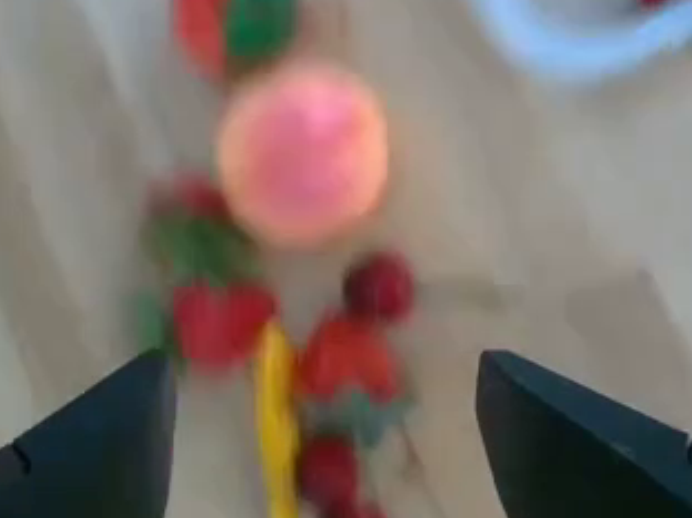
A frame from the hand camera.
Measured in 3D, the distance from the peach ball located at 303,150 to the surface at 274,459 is 97 millimeters.
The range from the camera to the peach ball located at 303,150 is 203 millimeters.
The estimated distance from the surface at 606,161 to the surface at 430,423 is 100 millimeters.
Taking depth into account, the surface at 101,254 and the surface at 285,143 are 90 millimeters apart.
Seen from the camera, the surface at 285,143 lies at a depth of 204 millimeters.
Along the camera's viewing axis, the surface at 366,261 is 226 millimeters out.
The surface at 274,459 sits 227 millimeters from the camera.
